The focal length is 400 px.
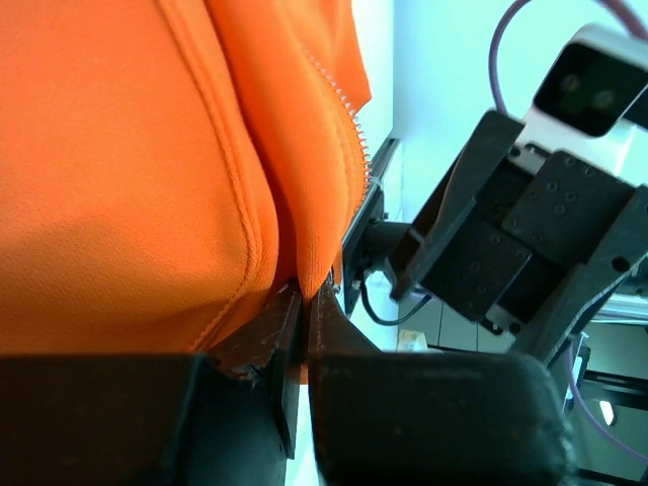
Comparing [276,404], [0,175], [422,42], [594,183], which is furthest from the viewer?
[422,42]

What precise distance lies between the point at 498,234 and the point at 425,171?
0.544 m

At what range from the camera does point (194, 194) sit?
12.4 centimetres

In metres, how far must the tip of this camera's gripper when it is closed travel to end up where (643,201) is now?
0.164

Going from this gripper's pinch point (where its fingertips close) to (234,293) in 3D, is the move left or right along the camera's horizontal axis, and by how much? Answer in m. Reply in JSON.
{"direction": "left", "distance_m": 0.022}

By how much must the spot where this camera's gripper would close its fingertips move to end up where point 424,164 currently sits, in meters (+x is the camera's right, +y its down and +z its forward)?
(0.190, -0.167, 0.578)

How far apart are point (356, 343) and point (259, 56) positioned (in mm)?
95

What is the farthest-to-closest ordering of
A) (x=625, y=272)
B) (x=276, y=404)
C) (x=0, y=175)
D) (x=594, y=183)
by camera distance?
1. (x=594, y=183)
2. (x=625, y=272)
3. (x=0, y=175)
4. (x=276, y=404)

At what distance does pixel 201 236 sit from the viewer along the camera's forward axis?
0.406 feet

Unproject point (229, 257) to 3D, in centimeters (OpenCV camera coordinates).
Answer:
(-3.0, 0.3, 12.5)

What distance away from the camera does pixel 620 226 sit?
181mm

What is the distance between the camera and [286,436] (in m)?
0.088

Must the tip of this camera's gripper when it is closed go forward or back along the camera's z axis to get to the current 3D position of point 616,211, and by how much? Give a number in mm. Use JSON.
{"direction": "forward", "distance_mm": 44}

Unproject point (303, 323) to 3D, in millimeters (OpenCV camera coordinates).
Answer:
(-6, 23, 121)

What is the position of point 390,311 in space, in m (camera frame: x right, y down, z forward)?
(0.133, 0.130, 0.800)

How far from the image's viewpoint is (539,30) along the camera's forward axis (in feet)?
1.878

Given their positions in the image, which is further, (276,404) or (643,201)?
(643,201)

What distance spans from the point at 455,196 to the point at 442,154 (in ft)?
1.838

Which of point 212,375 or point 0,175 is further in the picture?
point 0,175

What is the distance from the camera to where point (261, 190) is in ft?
0.432

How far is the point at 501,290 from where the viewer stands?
0.210 m

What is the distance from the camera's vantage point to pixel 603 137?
0.212m

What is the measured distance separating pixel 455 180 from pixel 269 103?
0.342 ft

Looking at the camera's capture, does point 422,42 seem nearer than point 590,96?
No

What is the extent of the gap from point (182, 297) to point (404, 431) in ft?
0.331

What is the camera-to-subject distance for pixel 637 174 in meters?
0.615

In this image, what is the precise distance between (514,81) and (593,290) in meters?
0.559
